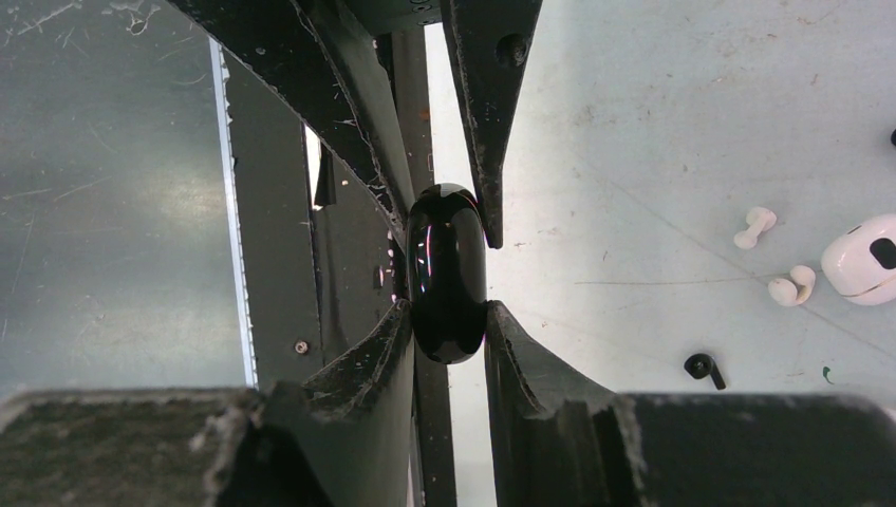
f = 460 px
Would the white earbud seen at (788, 296) remain out ahead of the end effector after it moves 3 centimetres forward?
[A] No [B] Yes
-> [B] Yes
Would the white charging case seen at (860, 254) remain out ahead of the end effector after it moves 4 centimetres forward?
[A] Yes [B] No
-> [A] Yes
Would the small black earbud seen at (698, 364) remain out ahead of the end effector after it moves 3 centimetres forward?
[A] Yes [B] No
-> [A] Yes
